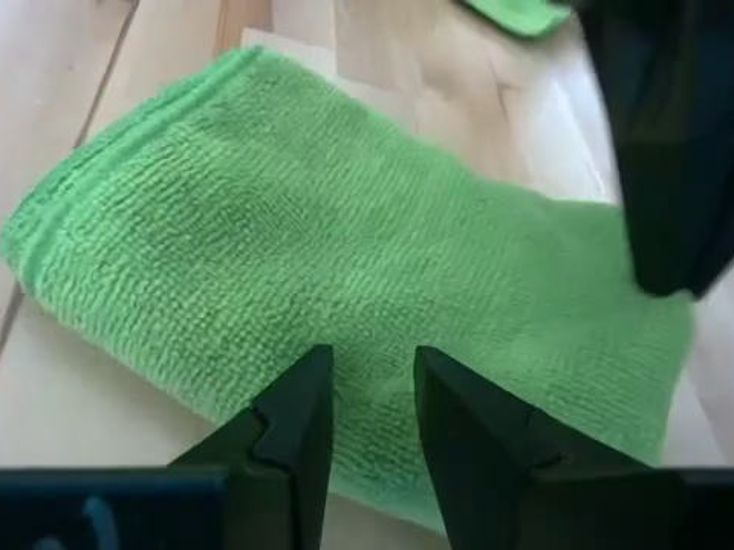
**Question:** For this image, determine the depth of the spot at (116, 420). Tell me briefly.
**Answer:** Estimated at 11.2 cm.

**Question:** farther from camera: the spot at (508, 414) or the spot at (254, 242)? Tell me briefly.
**Answer:** The spot at (254, 242), by depth.

**Question:** Camera-wise, the spot at (669, 353) or the spot at (606, 86), which is closer? Answer in a sentence.
**Answer:** The spot at (606, 86) is closer.

**Question:** Estimate the distance between the camera and the spot at (204, 248). Answer in a sentence.
**Answer:** I'd estimate 11.5 cm.

**Question:** Give me the range from the camera to the spot at (277, 301). Answer in a sentence.
**Answer:** I'd estimate 11.6 cm.

